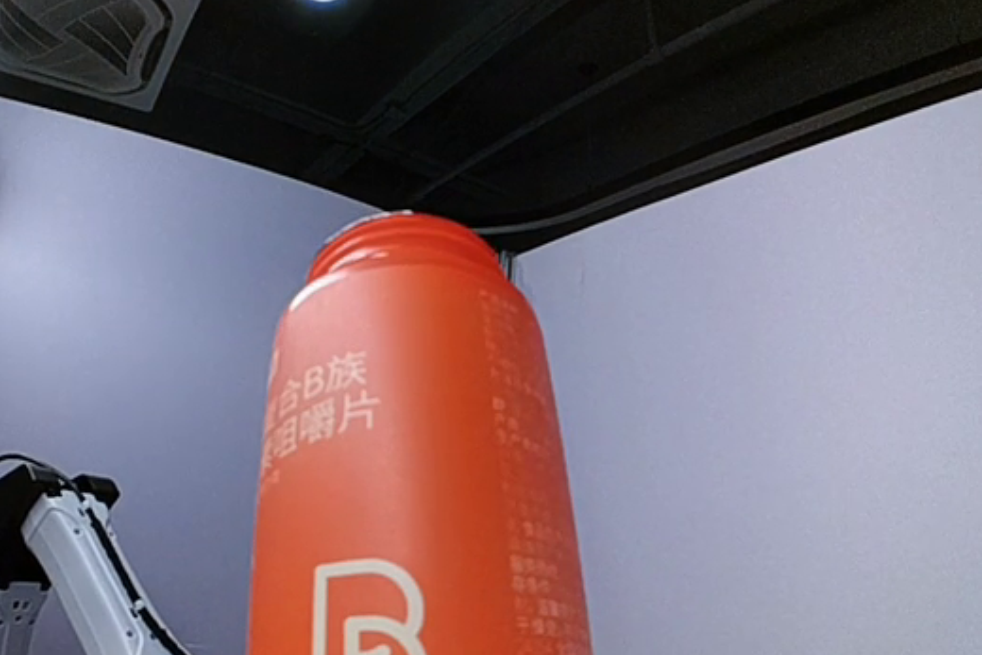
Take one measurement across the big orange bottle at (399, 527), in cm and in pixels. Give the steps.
Actual size ≈ 4.5 cm
Edge pixels: (257, 527), (573, 527)
Size in the image = 573 - 257 = 316 px
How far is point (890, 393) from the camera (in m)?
0.566
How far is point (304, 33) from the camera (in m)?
2.413
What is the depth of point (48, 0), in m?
1.839
